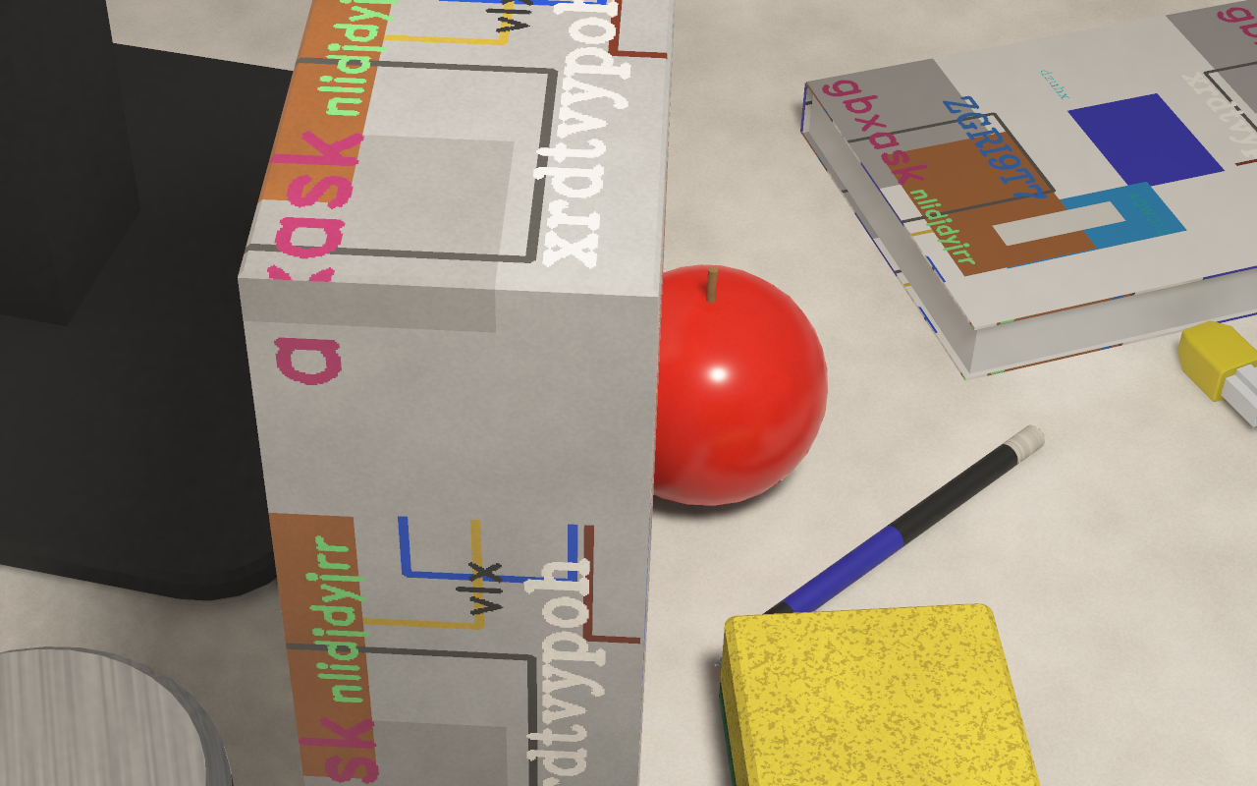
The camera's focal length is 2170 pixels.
What's the range from the camera to the spot at (x=93, y=732), in inches? Roughly is fine. 15
Do you think the spot at (x=531, y=701) or the pen located at (x=910, y=525) is closer to the camera? spot at (x=531, y=701)
How far back from the lens is the spot at (x=725, y=460), in inches? Roughly is fine. 22
Report the depth difference of the spot at (x=213, y=200) with respect to the spot at (x=422, y=295). [inches] Roughly is fine. 14
Taking depth into account, what's the distance between the spot at (x=422, y=295) and the pen located at (x=910, y=525), in inches? Roughly is fine. 11
